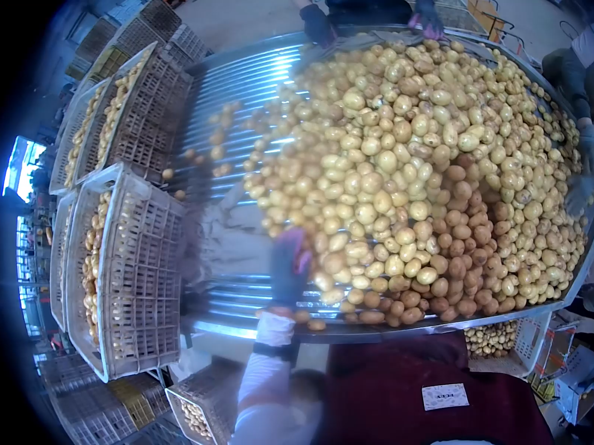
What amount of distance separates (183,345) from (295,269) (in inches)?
24.97

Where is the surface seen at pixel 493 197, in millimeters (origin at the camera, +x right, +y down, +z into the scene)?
(465, -66, 392)

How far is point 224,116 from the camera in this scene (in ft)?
2.119

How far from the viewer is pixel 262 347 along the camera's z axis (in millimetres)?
391

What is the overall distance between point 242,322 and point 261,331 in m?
0.204

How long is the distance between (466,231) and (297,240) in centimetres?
37.4

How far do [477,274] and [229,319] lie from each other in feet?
2.160

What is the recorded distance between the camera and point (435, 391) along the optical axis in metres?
0.199

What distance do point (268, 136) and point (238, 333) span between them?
1.720 ft

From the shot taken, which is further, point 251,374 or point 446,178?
point 446,178

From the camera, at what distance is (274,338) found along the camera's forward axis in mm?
393

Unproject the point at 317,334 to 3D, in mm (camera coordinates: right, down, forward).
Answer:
(40, 253, 472)

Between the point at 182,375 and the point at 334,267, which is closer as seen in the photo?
the point at 334,267

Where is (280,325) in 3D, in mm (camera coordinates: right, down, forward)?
(-36, 194, 402)

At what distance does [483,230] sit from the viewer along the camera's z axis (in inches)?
15.10

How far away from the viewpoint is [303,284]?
0.456 metres

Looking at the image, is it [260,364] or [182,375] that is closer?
[260,364]

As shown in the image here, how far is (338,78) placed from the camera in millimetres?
490

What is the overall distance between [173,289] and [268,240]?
1.109 feet

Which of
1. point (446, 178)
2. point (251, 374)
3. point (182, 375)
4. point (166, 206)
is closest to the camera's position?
point (251, 374)

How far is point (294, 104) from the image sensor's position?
591 millimetres

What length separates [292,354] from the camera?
0.410m

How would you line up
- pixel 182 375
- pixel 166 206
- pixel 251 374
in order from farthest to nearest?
pixel 182 375 → pixel 166 206 → pixel 251 374
